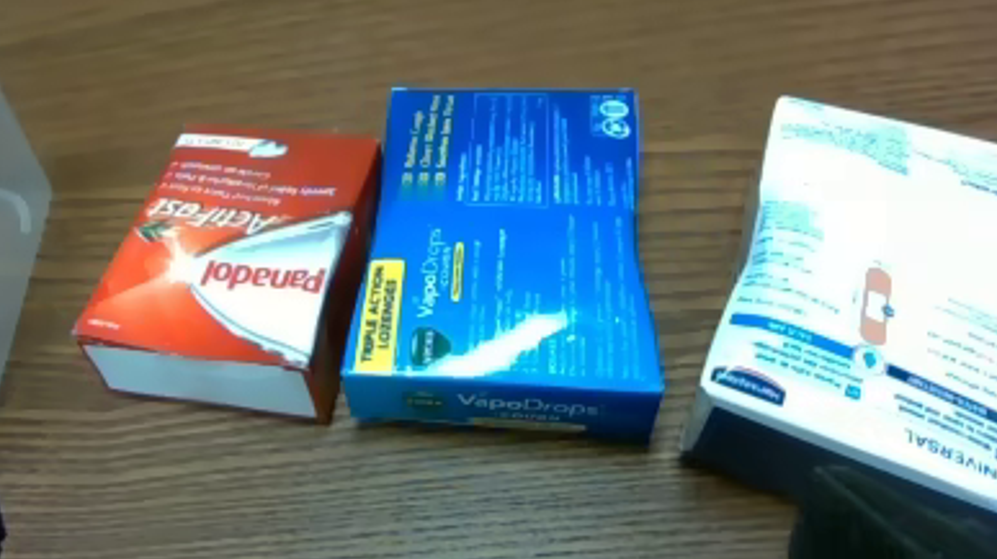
Operator: To move the red box at (x=233, y=271) to the centre of the picture, should it be slid left or right?
Robot: right
Operator: Cropping away the half of the image with the white box at (x=915, y=315), which half would be kept, right or left?
Robot: left
